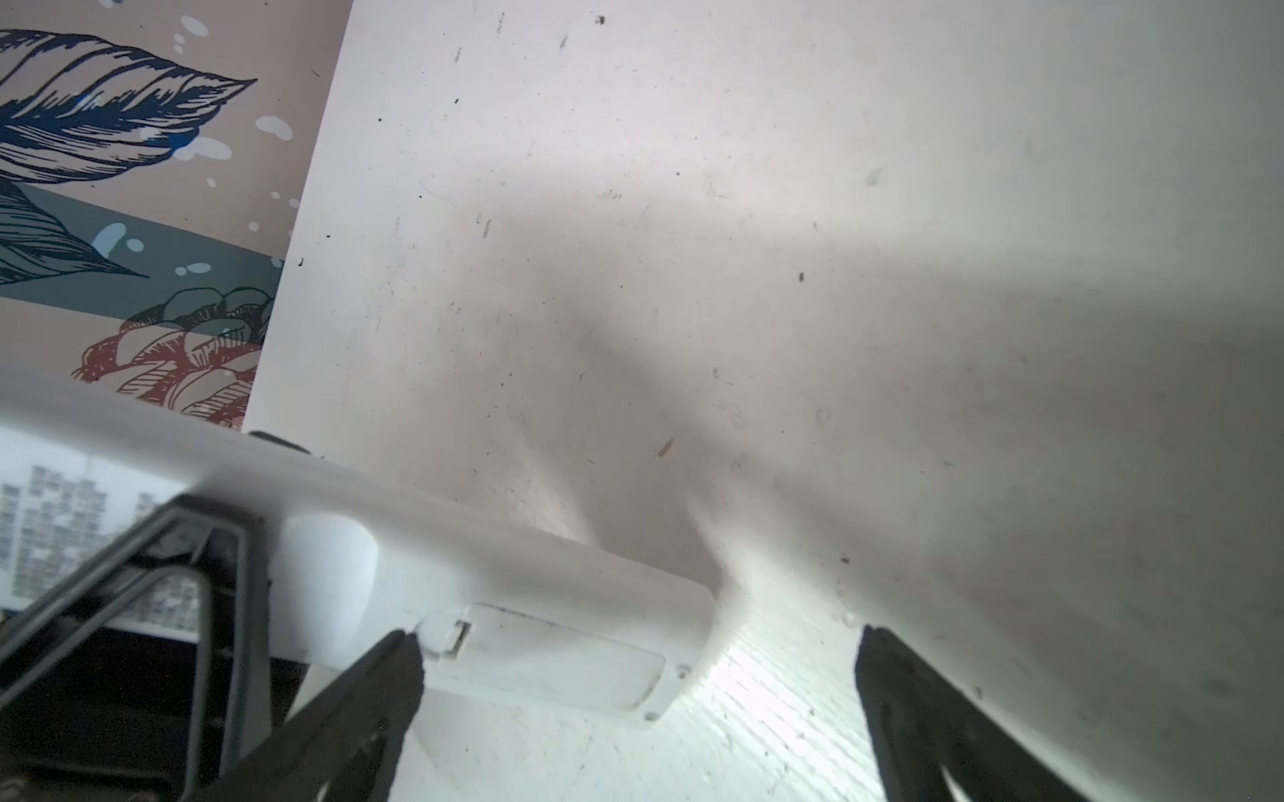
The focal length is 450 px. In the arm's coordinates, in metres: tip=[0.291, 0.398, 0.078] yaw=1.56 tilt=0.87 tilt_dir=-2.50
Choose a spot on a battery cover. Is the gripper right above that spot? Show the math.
Battery cover: pixel (556, 660)
Going straight down, the gripper lands at: (750, 591)
Error right in the image: about -0.037 m
Error up in the image: about -0.012 m
Image right, in the arm's axes = (cos(yaw), sin(yaw)) = (cos(1.56), sin(1.56)) = (0.011, 1.000)
Image up, in the arm's axes = (-sin(yaw), cos(yaw)) = (-1.000, 0.011)
Move = error right * image right + error up * image up = -0.037 * (0.011, 1.000) + (-0.012) * (-1.000, 0.011) = (0.012, -0.037) m
New position = tip + move = (0.291, 0.398) + (0.012, -0.037) = (0.303, 0.361) m
Distance to move = sqrt(0.012^2 + (-0.037)^2) = 0.039 m
Lined up (within 0.02 m)? 0.039 >= 0.02, so no
